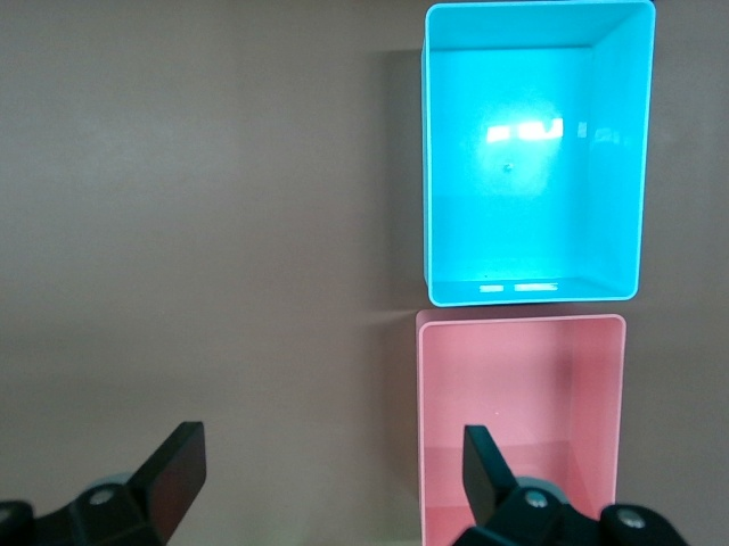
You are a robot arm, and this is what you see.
Q1. Camera distance of point 206,122? Reply in plain English.
A1. Point 206,122 sits 55.9 cm from the camera.

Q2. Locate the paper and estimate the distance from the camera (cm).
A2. I don't see any paper in this image.

Q3. What's the depth of point 531,280 in this frame? Reply in plain English.
A3. The distance between the lens and point 531,280 is 59.3 cm.

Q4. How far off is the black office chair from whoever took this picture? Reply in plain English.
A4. No black office chair in view, so I can't say.

Q5. What's the depth to the pink bin? Reply in plain English.
A5. Seen from the camera, the pink bin lies at a depth of 62.3 cm.

